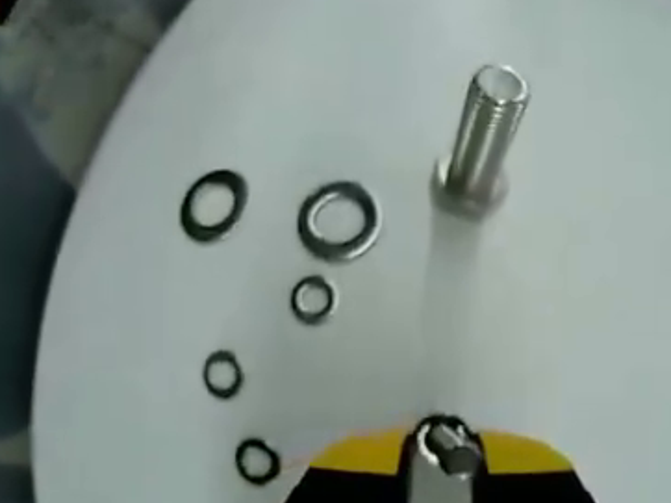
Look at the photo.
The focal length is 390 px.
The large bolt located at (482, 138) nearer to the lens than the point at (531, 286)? Yes
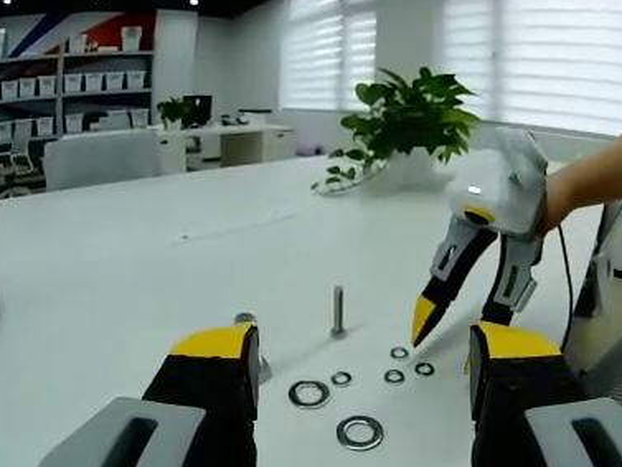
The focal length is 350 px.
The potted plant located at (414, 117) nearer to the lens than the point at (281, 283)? No
